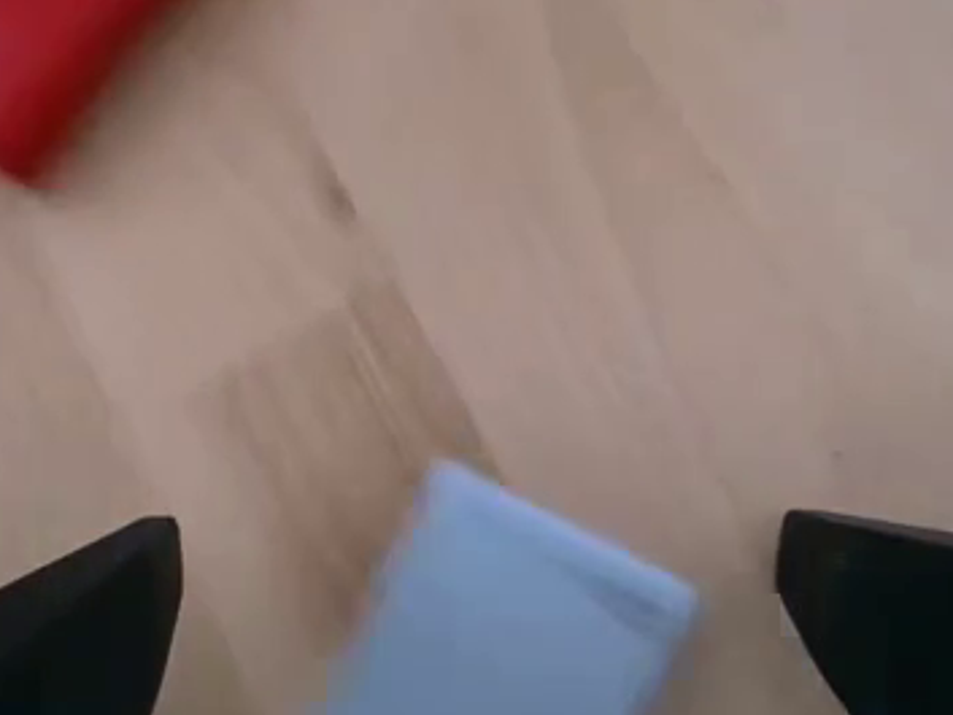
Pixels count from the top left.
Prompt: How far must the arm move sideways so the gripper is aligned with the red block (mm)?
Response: 70 mm left

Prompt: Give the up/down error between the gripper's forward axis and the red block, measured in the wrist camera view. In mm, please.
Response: 62 mm up

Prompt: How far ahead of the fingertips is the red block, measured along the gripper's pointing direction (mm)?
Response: 44 mm

